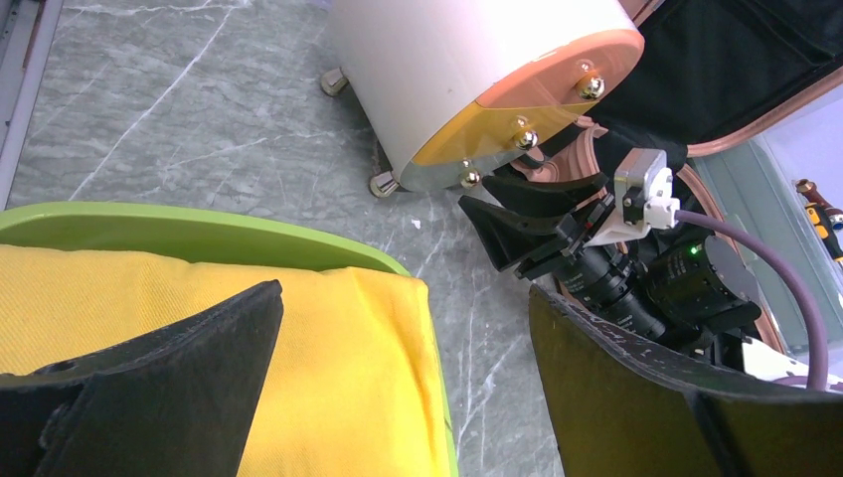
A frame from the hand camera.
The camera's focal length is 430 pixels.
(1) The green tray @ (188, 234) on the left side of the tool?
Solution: yes
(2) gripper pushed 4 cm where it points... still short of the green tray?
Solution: yes
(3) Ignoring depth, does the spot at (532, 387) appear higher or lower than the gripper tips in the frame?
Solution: The spot at (532, 387) is lower in the frame.
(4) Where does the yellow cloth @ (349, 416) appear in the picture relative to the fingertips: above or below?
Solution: The yellow cloth @ (349, 416) appears below the fingertips in the picture.
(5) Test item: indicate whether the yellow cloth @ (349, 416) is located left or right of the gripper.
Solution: Pretty sure it's left.
